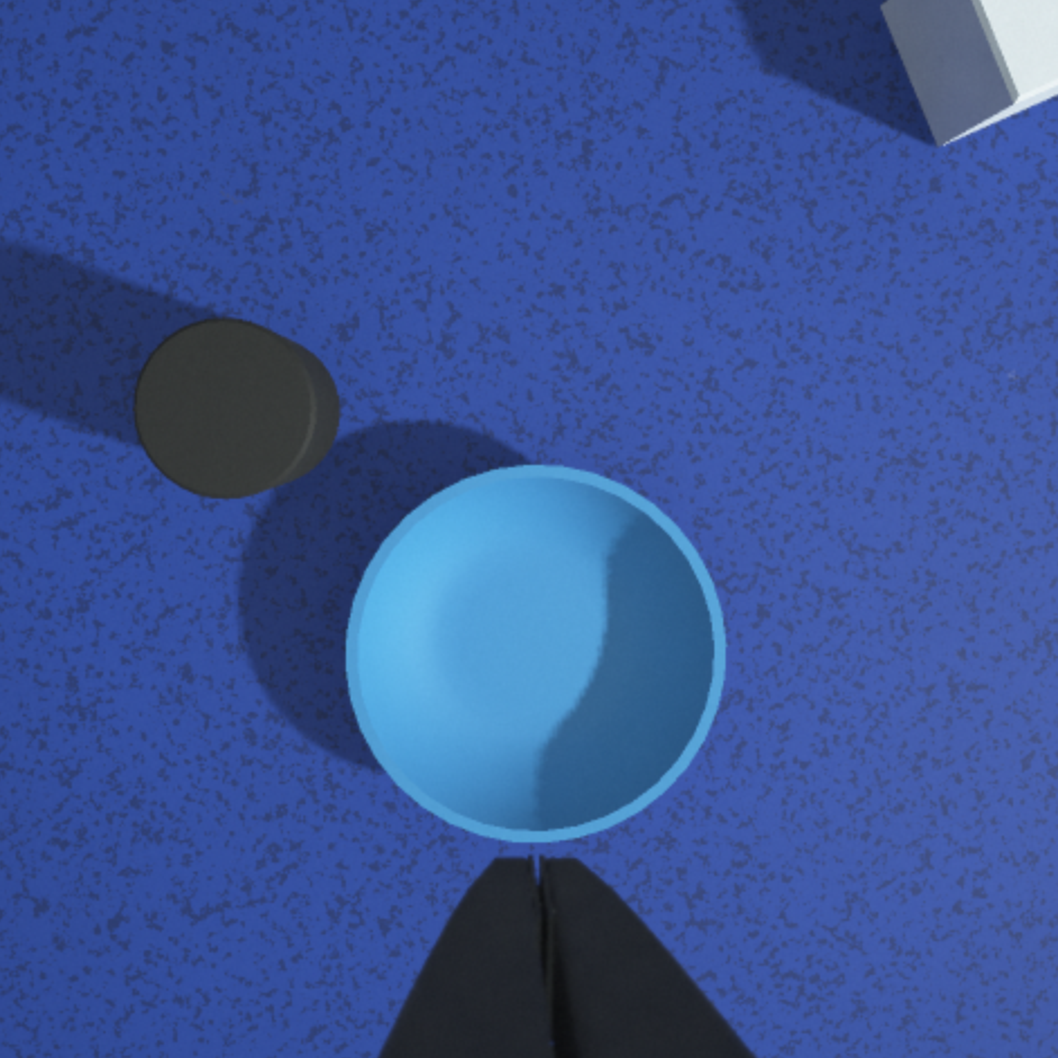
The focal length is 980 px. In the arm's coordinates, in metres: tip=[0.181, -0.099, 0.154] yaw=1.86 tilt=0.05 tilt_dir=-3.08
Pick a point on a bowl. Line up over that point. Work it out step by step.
Bowl: pixel (535, 654)
Where the gripper would land: (494, 657)
Gap right in the picture ≈ 0.011 m
Gap up in the picture ≈ 0.001 m
Picture right, in the arm's axes = (cos(yaw), sin(yaw)) = (cos(1.86), sin(1.86)) = (-0.285, 0.958)
Picture up, in the arm's axes = (-sin(yaw), cos(yaw)) = (-0.958, -0.285)
Move = gap right * picture right + gap up * picture up = 0.011 * (-0.285, 0.958) + 0.001 * (-0.958, -0.285) = (-0.004, 0.010) m
Goal = tip + move = (0.181, -0.099) + (-0.004, 0.010) = (0.177, -0.089) m
Distance to move = sqrt((-0.004)^2 + 0.010^2) = 0.011 m
Lined up to begin with (within 0.02 m)? 0.011 < 0.02, so yes
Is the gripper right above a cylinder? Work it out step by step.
Cylinder: pixel (234, 409)
Where the gripper would land: (494, 657)
Gap right in the picture ≈ -0.060 m
Gap up in the picture ≈ 0.064 m
Picture right, in the arm's axes = (cos(yaw), sin(yaw)) = (cos(1.86), sin(1.86)) = (-0.285, 0.958)
Picture up, in the arm's axes = (-sin(yaw), cos(yaw)) = (-0.958, -0.285)
Move = gap right * picture right + gap up * picture up = -0.060 * (-0.285, 0.958) + 0.064 * (-0.958, -0.285) = (-0.044, -0.076) m
Goal = tip + move = (0.181, -0.099) + (-0.044, -0.076) = (0.137, -0.175) m
Distance to move = sqrt((-0.044)^2 + (-0.076)^2) = 0.088 m
Lined up (within 0.02 m)? 0.088 >= 0.02, so no
